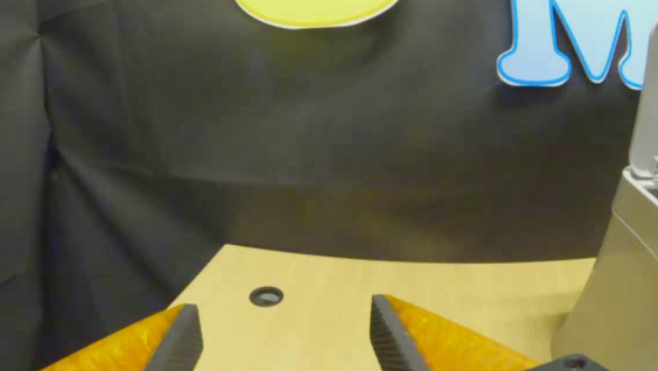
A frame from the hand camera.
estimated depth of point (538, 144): 0.582 meters
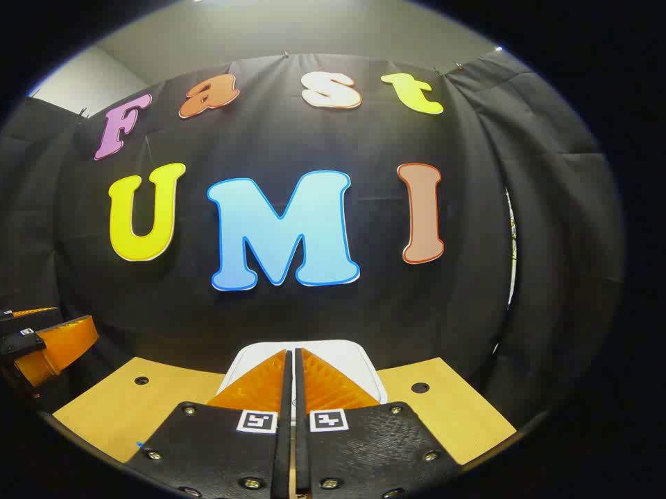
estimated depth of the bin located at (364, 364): 0.291 meters
